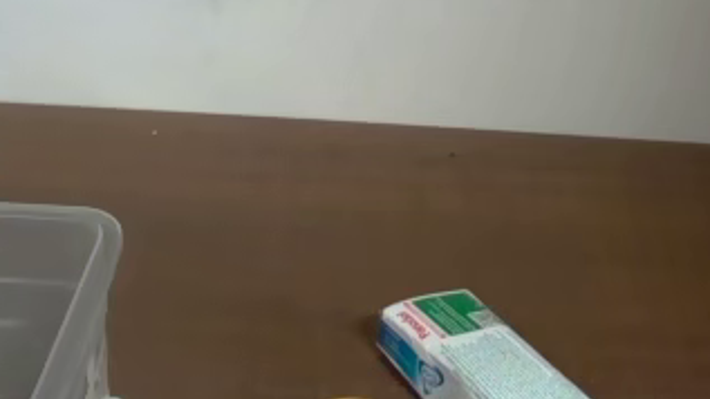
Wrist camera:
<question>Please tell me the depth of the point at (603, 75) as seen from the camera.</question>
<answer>61.7 centimeters</answer>
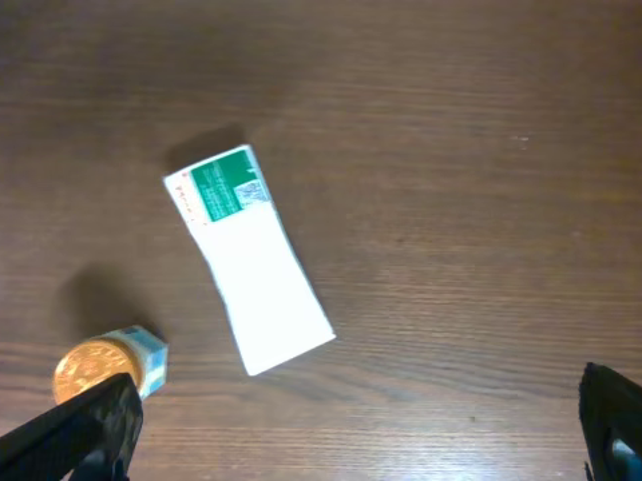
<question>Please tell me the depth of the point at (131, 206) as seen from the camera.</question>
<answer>27.6 centimeters</answer>
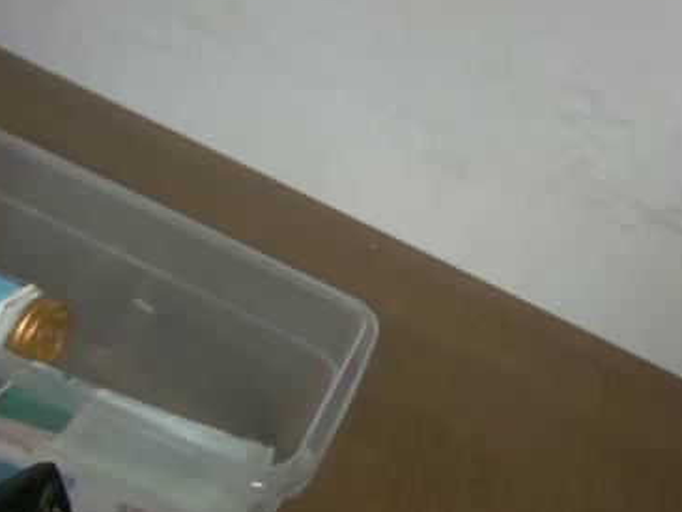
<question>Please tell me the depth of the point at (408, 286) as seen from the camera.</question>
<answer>55.8 centimeters</answer>
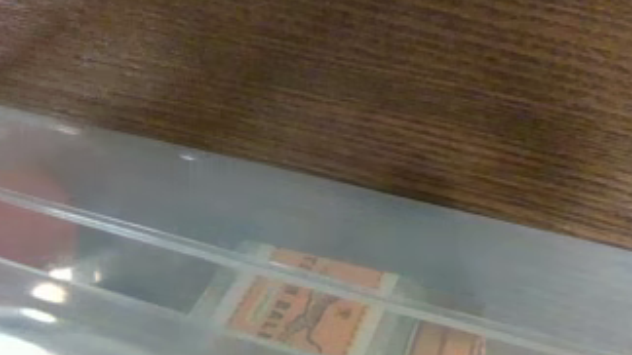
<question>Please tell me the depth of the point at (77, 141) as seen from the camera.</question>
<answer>16.3 centimeters</answer>
